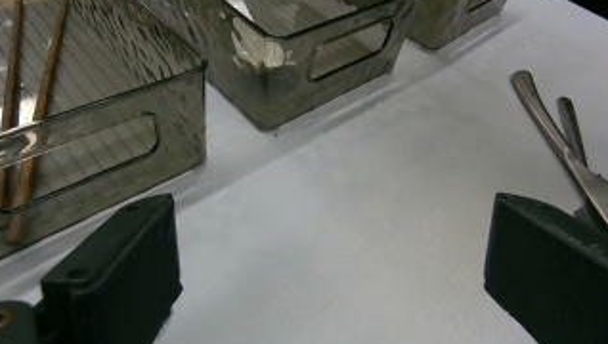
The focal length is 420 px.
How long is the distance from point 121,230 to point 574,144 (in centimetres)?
36.2

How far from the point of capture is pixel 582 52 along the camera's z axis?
447mm

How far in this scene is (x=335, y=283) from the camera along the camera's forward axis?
231mm

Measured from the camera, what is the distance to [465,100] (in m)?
0.361

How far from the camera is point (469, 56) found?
0.408 meters

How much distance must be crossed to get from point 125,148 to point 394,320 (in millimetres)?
196

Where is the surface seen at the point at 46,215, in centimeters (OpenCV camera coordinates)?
(-13.2, 2.2, 20.9)

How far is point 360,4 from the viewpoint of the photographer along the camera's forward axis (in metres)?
0.369

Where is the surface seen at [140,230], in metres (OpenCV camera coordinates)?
(-0.031, 0.011, 0.078)

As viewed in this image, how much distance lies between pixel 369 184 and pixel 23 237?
0.204 metres

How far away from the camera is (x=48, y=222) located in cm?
21.4

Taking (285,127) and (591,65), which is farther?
(591,65)

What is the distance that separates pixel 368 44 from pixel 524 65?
0.162m

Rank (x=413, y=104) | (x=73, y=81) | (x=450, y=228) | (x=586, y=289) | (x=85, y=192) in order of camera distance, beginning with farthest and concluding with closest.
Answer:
(x=413, y=104) > (x=73, y=81) > (x=450, y=228) > (x=85, y=192) > (x=586, y=289)

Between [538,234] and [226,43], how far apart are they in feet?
0.792

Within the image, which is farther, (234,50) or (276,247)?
(234,50)

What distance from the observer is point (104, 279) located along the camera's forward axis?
6.3 centimetres

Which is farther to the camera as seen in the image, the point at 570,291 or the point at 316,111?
the point at 316,111

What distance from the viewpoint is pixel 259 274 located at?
0.227 m

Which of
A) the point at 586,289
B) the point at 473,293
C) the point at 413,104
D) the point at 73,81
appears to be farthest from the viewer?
the point at 413,104

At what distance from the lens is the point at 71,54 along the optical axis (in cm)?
32.1

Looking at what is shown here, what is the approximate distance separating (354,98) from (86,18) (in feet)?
0.757

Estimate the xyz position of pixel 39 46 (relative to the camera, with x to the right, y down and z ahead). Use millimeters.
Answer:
(-206, -97, 321)
